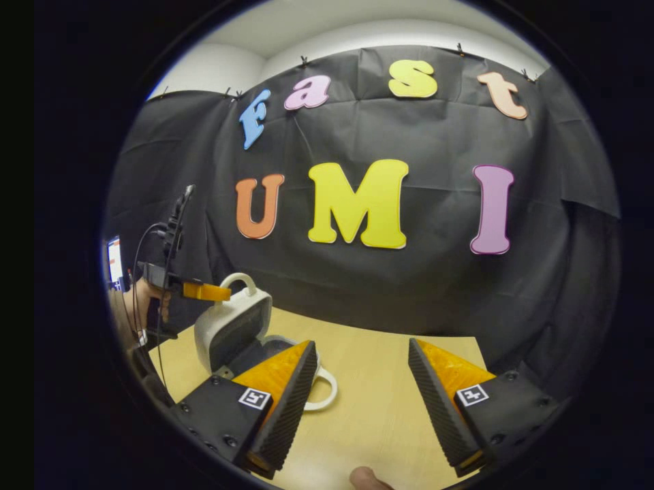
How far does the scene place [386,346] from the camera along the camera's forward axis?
652 mm

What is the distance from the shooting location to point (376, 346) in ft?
2.155

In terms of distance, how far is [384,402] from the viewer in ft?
1.302

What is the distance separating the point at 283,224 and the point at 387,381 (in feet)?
2.323

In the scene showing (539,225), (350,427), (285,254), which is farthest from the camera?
(285,254)

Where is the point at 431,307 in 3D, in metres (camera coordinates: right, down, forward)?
(0.352, 0.239, 0.671)

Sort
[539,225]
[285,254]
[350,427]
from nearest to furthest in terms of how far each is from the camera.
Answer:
[350,427] → [539,225] → [285,254]

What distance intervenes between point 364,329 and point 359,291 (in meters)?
0.175

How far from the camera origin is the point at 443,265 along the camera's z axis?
2.082 feet

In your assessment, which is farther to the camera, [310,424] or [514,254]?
[514,254]

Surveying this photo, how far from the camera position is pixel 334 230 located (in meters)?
0.770

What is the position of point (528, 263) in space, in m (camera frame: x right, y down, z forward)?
(0.653, 0.048, 0.511)

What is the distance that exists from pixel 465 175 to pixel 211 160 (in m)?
1.135

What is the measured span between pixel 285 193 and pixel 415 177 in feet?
1.562

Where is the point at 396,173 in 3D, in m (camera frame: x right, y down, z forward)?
(0.210, -0.264, 0.653)

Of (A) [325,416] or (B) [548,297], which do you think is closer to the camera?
(A) [325,416]

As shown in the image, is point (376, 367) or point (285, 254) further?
point (285, 254)

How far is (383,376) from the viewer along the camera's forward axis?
50.3cm

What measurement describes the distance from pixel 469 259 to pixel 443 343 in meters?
0.344

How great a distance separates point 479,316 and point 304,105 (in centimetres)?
113.0

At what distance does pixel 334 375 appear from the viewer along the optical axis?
52.5cm

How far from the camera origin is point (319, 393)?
17.49 inches

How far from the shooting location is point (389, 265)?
2.321ft
